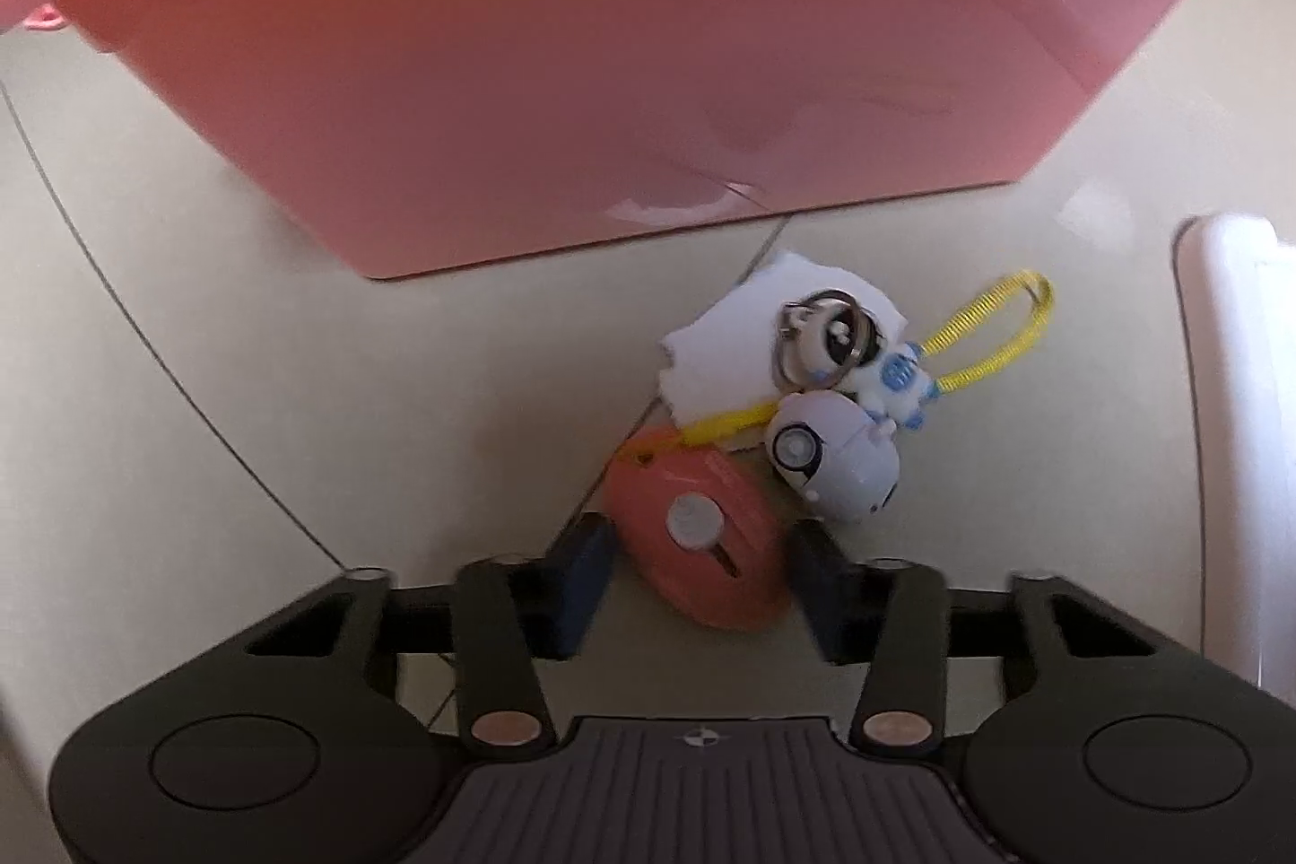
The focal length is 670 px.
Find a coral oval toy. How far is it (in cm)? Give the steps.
Pixel: (705, 543)
Edge pixels: (660, 453), (748, 630)
Apparent size = √((748 - 660)² + (630 - 453)²) = 198 px
Actual size ≈ 4.9 cm
Distance = focal length · actual size / apparent size = 670 · 4.9 / 198 = 16.6 cm
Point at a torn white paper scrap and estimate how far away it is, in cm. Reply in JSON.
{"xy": [727, 350], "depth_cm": 19.7}
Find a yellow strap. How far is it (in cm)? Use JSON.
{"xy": [996, 332], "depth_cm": 20.4}
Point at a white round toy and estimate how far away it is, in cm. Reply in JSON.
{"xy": [839, 462], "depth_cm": 16.8}
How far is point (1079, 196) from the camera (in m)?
0.222
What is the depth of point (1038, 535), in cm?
18.3
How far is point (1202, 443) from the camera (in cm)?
19.3
